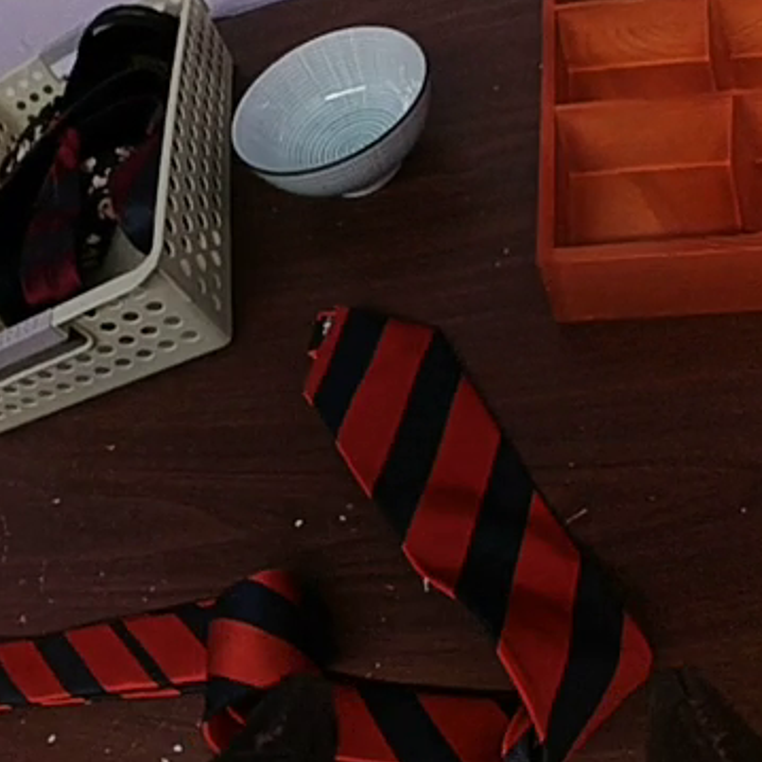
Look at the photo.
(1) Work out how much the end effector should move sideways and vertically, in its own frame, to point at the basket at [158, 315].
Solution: To center the basket at [158, 315] on the tool axis, the gripper moves 155 millimetres to the left and 40 millimetres down.
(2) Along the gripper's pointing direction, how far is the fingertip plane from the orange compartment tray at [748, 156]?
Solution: Around 252 millimetres forward.
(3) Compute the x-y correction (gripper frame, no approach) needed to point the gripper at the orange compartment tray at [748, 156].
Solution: It's 123 millimetres to the right and 33 millimetres up in the gripper's frame.
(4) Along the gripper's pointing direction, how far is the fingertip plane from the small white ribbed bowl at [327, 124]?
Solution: Around 352 millimetres forward.
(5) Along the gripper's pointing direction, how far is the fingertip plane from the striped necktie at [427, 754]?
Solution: Around 84 millimetres forward.
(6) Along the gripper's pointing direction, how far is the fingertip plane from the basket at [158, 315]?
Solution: Around 236 millimetres forward.
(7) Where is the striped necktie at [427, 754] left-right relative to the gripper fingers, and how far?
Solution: Maybe 19 millimetres to the left.
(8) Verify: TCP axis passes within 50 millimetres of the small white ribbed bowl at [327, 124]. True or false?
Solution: False.
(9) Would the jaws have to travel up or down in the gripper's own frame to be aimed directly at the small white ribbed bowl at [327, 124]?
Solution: Shift up.
